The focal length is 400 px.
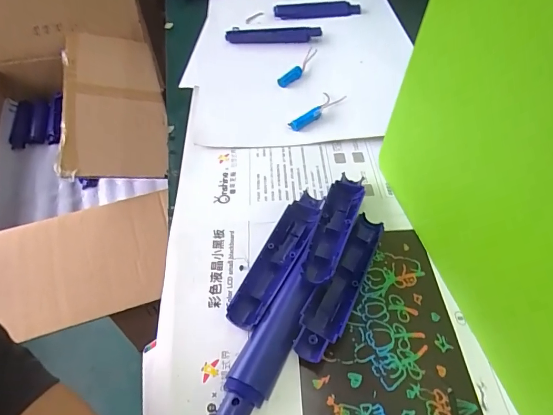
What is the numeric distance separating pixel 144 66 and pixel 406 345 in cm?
77.8

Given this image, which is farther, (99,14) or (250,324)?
(99,14)

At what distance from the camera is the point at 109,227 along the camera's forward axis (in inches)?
23.43

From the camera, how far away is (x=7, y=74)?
33.07 inches

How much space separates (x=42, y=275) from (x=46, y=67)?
499 mm

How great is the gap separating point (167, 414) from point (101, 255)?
1.042 ft

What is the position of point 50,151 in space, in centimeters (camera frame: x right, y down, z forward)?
(-46.1, -11.5, 83.6)

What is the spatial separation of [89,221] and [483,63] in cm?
55.1

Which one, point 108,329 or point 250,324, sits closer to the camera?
point 250,324

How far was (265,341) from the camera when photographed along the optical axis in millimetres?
342

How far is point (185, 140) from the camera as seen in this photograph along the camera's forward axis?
50.7 centimetres

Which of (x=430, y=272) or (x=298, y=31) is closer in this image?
(x=430, y=272)

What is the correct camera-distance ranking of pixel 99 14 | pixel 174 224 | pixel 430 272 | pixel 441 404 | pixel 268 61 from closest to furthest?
pixel 441 404 < pixel 430 272 < pixel 174 224 < pixel 268 61 < pixel 99 14

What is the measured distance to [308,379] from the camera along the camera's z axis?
33.5 centimetres

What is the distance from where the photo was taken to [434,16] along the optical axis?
1.146 feet

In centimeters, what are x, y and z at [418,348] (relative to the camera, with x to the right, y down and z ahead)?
(12.7, 12.5, 34.8)

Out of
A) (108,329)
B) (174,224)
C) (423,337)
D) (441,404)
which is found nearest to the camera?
(441,404)

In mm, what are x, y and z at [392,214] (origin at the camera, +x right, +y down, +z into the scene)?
(132, 7, 445)

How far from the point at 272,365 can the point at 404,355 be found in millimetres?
117

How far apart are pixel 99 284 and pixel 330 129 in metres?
0.389

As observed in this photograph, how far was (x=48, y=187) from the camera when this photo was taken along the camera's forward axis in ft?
2.526

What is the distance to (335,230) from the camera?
404mm

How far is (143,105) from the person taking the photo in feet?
2.480
